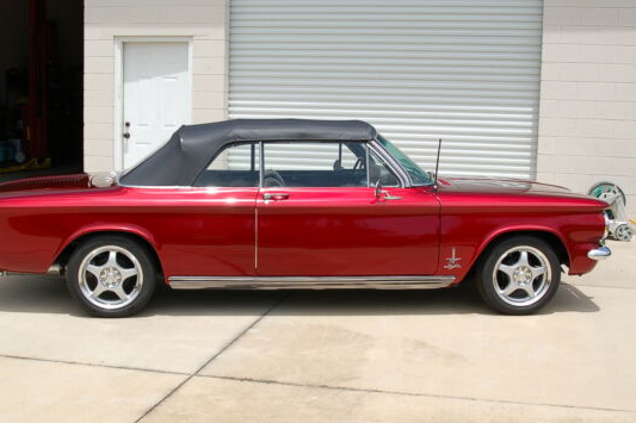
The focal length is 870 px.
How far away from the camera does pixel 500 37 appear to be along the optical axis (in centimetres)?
1058

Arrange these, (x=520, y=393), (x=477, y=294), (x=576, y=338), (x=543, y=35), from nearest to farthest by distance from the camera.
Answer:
1. (x=520, y=393)
2. (x=576, y=338)
3. (x=477, y=294)
4. (x=543, y=35)

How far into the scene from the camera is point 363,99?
35.9 feet

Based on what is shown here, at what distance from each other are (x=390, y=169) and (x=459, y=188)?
0.59 meters

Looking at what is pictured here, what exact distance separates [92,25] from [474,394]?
8338 mm

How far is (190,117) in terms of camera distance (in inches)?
442

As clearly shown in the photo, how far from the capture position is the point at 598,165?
10284 millimetres

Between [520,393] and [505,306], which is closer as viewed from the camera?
[520,393]

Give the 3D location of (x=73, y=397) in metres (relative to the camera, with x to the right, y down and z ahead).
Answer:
(-1.34, 1.02, 4.77)

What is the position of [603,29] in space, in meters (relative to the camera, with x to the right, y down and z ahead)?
(3.32, -2.12, 10.17)

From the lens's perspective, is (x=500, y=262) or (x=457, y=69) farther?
(x=457, y=69)

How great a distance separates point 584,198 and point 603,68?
413 cm

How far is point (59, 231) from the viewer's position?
627 centimetres

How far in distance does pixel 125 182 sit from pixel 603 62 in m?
6.23

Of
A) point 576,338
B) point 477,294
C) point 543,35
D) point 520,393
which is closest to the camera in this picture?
point 520,393

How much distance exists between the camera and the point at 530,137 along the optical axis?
1064cm

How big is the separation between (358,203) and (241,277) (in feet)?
3.32

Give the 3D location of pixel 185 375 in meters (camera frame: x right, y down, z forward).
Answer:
(-0.79, 0.98, 5.16)

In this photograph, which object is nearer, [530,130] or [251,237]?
[251,237]

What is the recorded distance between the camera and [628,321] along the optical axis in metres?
6.56

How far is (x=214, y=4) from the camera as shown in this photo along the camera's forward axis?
36.2 ft

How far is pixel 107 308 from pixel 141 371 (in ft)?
4.13

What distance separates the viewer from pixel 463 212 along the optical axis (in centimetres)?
639
